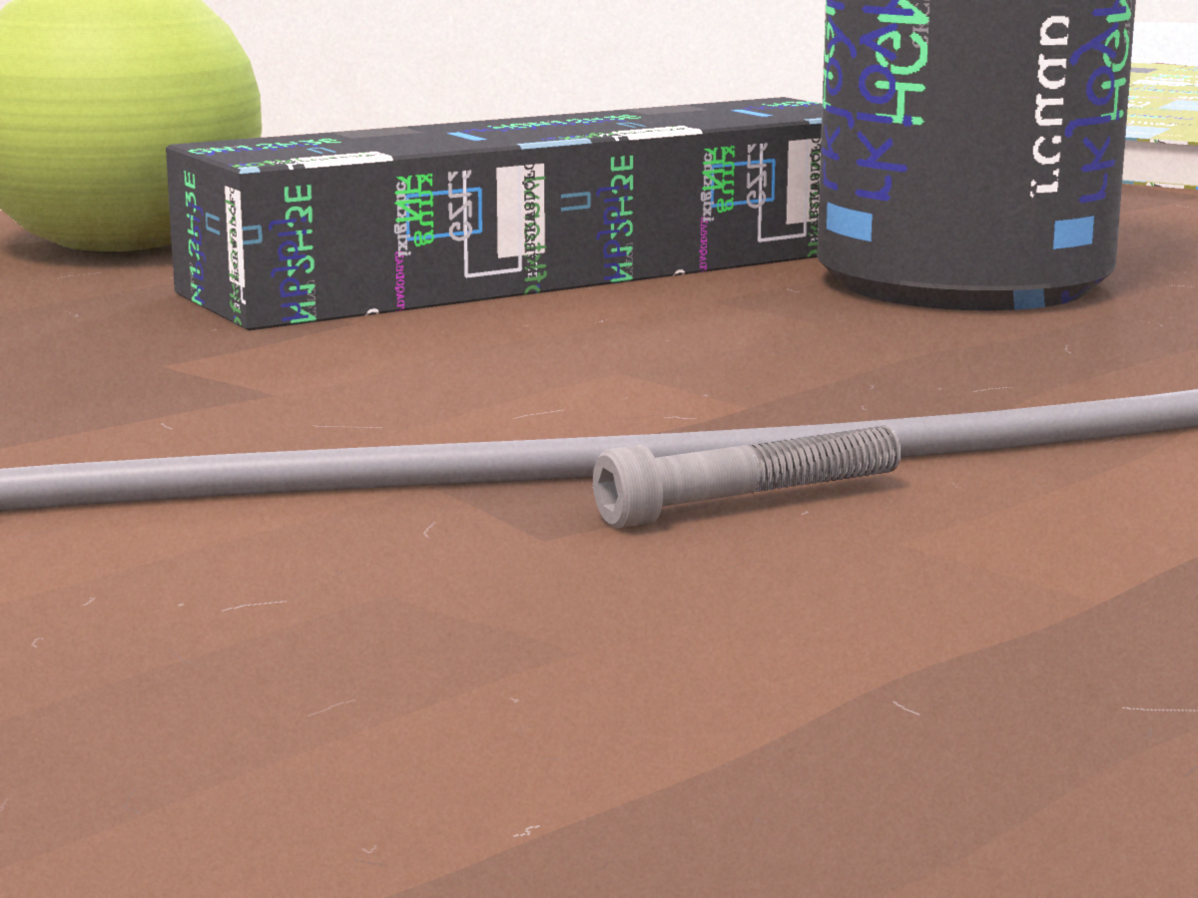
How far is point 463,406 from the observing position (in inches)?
15.07

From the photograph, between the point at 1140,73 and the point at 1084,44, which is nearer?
the point at 1084,44

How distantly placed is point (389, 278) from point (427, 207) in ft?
0.060

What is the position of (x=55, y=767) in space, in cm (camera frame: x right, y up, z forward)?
(-6.3, -3.7, 23.3)

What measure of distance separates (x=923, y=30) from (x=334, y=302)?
14.3cm

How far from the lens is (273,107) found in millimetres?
3057

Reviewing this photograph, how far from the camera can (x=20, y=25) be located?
0.492 metres

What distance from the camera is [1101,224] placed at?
462 mm

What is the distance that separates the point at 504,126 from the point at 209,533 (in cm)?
21.0

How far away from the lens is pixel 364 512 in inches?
12.69

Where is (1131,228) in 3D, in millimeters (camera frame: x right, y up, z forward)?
(148, 61, 560)

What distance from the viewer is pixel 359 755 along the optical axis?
0.237 metres

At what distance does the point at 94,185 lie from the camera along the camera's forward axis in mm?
491

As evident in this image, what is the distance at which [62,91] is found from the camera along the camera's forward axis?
0.484 m

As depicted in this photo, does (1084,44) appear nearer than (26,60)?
Yes

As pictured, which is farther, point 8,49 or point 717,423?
point 8,49

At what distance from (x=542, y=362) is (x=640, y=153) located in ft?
0.291
